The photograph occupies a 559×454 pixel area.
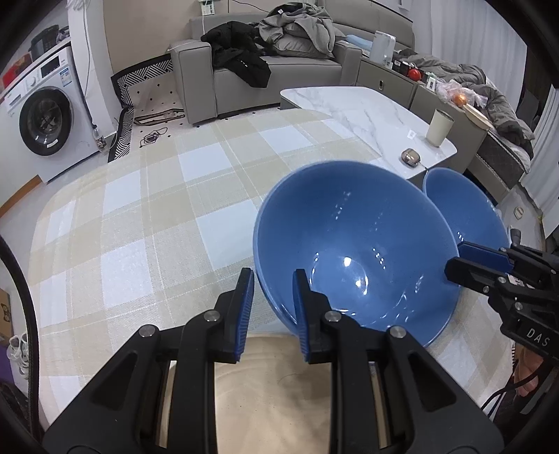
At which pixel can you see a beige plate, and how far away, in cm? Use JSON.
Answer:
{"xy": [273, 384], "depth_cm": 17.6}

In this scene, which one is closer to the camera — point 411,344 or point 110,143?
point 411,344

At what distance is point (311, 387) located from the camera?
6.87 inches

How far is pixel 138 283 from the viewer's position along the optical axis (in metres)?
0.23

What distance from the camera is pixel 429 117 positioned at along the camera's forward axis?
104.5cm

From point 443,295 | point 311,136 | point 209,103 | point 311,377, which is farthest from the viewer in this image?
point 209,103

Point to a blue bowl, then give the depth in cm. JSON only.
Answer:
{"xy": [353, 238], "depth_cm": 22.4}

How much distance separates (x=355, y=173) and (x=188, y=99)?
54.94 inches

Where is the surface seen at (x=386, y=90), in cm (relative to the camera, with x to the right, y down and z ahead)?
(85.6, -99.1, 122.2)

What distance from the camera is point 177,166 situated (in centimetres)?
36.2

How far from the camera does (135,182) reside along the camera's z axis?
1.107 feet

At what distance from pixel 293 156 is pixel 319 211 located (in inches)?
8.13

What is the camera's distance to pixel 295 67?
1315 millimetres

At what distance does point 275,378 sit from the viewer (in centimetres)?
18.0

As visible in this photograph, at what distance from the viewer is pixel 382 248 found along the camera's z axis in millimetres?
216

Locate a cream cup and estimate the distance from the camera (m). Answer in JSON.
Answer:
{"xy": [440, 127], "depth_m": 0.659}

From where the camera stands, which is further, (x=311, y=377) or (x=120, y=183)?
(x=120, y=183)

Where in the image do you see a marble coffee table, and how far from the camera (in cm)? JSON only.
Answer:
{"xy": [356, 112], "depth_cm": 75.1}

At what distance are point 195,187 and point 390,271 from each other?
0.30 metres

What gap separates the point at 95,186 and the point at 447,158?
3.846 feet

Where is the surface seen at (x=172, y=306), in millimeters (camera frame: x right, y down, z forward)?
(-118, 99, 219)
